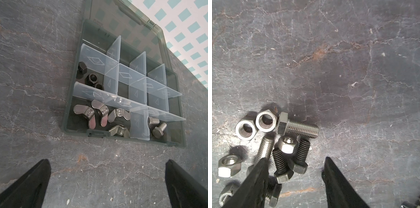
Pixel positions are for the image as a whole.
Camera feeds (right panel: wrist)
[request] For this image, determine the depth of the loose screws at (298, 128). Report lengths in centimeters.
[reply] I'd estimate 13.3 cm.
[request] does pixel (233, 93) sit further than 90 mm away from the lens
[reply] Yes
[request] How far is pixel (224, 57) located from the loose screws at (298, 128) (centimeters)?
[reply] That's roughly 11.6 cm.
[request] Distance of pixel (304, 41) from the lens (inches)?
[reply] About 5.3 in.
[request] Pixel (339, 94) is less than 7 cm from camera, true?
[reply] No
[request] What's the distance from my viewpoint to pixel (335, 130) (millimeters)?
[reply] That's 159 mm.
